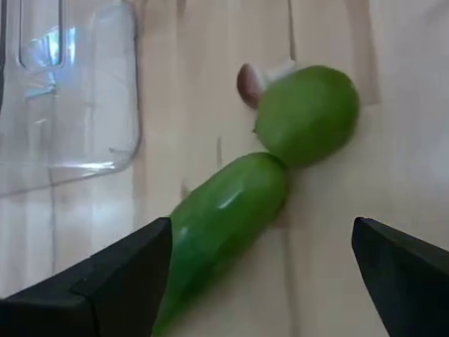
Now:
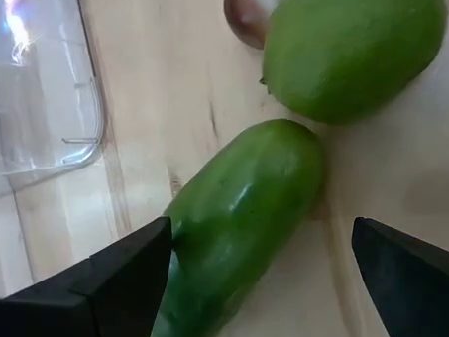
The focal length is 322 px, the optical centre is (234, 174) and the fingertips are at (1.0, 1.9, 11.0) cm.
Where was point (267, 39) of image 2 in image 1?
[259, 105]
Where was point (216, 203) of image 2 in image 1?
[213, 203]
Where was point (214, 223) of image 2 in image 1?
[209, 216]
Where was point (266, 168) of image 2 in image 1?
[248, 184]
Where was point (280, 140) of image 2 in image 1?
[261, 165]
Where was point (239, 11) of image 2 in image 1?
[246, 87]
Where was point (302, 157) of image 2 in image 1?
[272, 181]
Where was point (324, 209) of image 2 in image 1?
[285, 222]
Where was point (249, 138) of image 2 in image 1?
[242, 162]
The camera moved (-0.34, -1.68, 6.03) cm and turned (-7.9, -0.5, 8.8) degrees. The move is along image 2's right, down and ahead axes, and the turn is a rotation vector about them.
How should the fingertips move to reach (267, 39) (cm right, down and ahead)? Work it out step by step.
Match in image 1: (259, 105)
Lens distortion: small
With the camera's turn undone = (259, 105) rotated by (7.9, 0.5, -8.8) degrees = (248, 54)
Shift in x = 248 - 267 = -19 px
Pixels from centre = 248 - 234 = 14 px
Depth = (focal length · move right - pixels from centre · move ahead) / shift = (322 · (-0.34) - 14 · 6.03) / (-19) = (-109.48 - 84.42) / (-19) = -193.9 / (-19) = 10.2 cm
Right of the camera = (x - centre x) · depth / focal length = (267 - 234) · 10.2 / 322 = 1.0 cm
Down from the camera = (y - centre y) · depth / focal length = (39 - 174) · 10.2 / 322 = -4.3 cm
From the fingertips = (right, down, depth) - fingertips = (1.0, -4.3, 10.2) - (1.0, 1.9, 11.0) = (0.0, -6.2, -0.8) cm
Is that point where the fingertips would close? no
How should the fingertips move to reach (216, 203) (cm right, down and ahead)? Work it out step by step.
Match in image 1: (213, 203)
Lens distortion: small
With the camera's turn undone = (213, 203) rotated by (7.9, 0.5, -8.8) degrees = (217, 161)
Shift in y = 161 - 203 = -42 px
Pixels from centre = 161 - 174 = -13 px
Depth = (focal length · move down - pixels from centre · move ahead) / shift = (322 · (-1.68) - (-13) · 6.03) / (-42) = (-540.96 - (-78.39)) / (-42) = -462.57 / (-42) = 11.0 cm
Right of the camera = (x - centre x) · depth / focal length = (216 - 234) · 11.0 / 322 = -0.6 cm
Down from the camera = (y - centre y) · depth / focal length = (203 - 174) · 11.0 / 322 = 1.0 cm
From the fingertips = (right, down, depth) - fingertips = (-0.6, 1.0, 11.0) - (1.0, 1.9, 11.0) = (-1.6, -0.9, 0.0) cm
Is that point where the fingertips would close? yes
